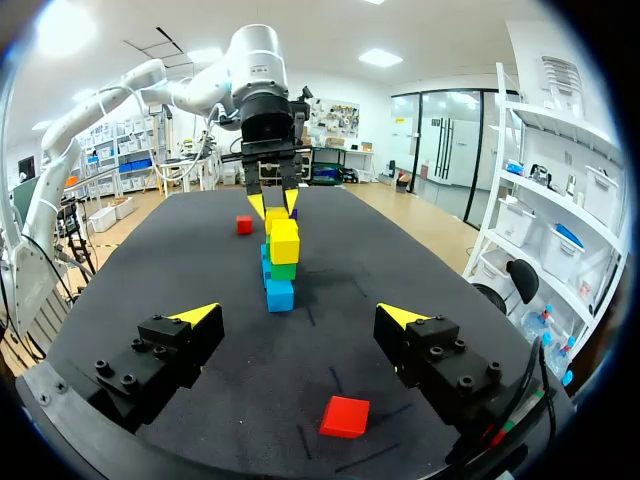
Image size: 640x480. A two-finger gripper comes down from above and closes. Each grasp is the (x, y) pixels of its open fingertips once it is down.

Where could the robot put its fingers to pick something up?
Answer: [[262, 255], [305, 254]]

